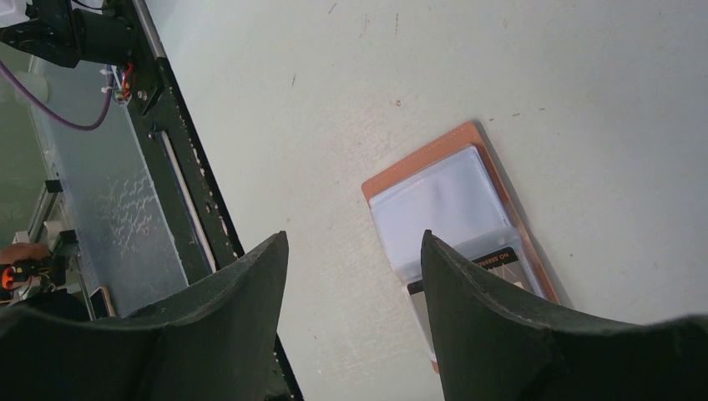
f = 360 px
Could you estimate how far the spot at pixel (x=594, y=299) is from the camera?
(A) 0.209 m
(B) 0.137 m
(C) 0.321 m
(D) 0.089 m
A

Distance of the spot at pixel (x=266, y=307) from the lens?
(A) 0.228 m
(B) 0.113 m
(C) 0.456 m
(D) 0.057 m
B

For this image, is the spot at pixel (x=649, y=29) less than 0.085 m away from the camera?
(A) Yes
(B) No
B

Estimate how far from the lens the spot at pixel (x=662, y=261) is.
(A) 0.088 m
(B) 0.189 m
B

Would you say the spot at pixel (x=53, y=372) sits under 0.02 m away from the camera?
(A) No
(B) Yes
A

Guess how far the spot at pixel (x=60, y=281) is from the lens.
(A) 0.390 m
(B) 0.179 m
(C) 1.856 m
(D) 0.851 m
D

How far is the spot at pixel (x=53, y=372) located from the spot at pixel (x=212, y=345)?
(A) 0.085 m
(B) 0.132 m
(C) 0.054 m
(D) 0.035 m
D

